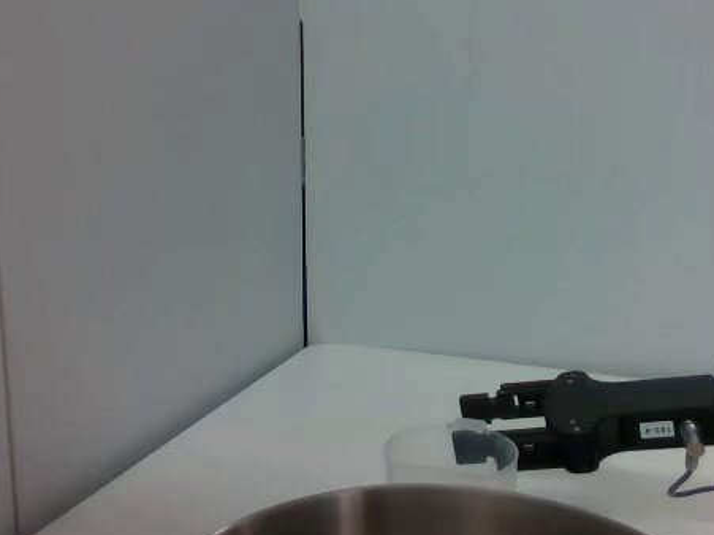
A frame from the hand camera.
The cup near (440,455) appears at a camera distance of fifty-five centimetres.
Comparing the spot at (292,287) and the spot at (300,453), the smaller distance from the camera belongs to the spot at (300,453).
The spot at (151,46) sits sixty-six centimetres from the camera.
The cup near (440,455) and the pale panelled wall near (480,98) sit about thirty-eight centimetres from each other.
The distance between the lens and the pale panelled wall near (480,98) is eighty-three centimetres.
